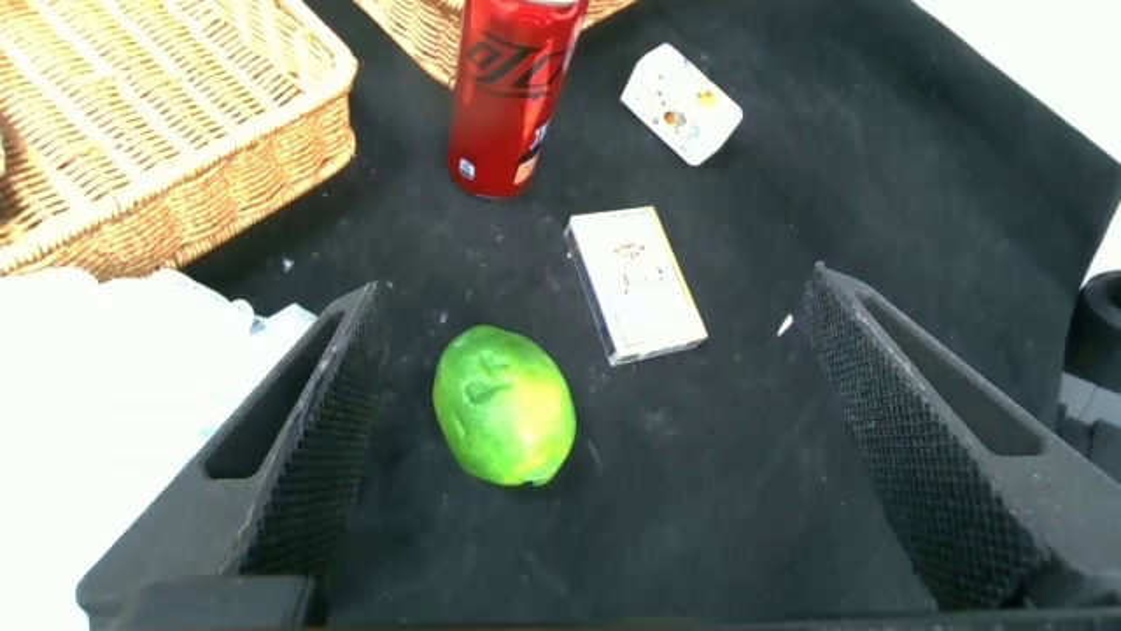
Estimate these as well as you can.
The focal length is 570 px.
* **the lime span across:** 2.6 in
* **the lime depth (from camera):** 10.0 in
